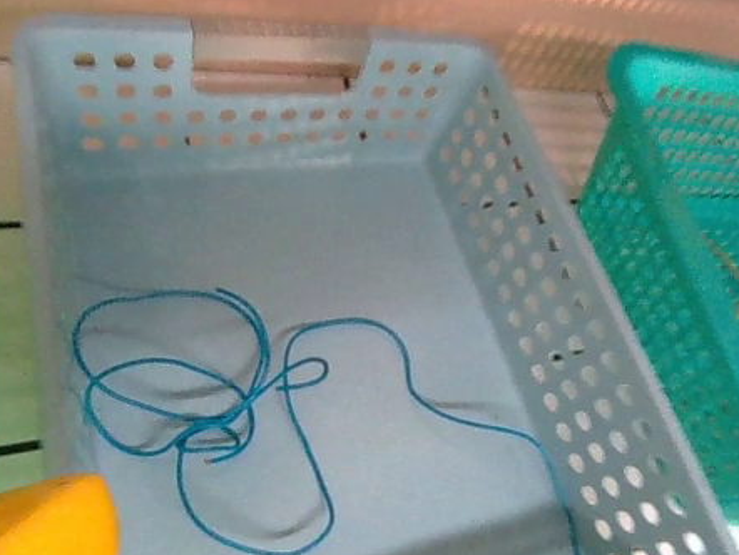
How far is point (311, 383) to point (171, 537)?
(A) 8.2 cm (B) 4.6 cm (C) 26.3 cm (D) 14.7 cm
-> A
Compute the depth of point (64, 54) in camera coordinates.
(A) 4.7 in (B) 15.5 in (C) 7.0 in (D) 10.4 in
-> D
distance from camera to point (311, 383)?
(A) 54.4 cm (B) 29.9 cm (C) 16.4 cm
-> B
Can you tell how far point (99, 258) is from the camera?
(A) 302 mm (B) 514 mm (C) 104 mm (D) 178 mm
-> A
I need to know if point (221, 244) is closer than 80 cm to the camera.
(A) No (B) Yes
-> B
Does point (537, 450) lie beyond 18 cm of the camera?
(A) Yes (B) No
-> A
